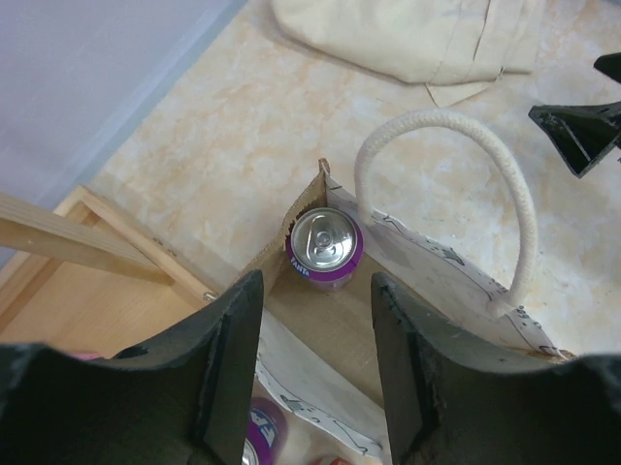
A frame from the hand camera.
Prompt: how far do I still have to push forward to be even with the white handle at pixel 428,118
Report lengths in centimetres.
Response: 9.2 centimetres

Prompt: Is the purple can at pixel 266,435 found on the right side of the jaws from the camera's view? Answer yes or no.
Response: No

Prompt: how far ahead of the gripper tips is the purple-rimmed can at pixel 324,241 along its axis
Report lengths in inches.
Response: 4.4 inches

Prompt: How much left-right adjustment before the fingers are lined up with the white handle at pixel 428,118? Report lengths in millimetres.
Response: Right 57 millimetres

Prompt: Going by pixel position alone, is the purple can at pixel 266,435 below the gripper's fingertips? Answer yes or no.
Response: Yes

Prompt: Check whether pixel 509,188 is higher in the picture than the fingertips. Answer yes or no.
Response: Yes

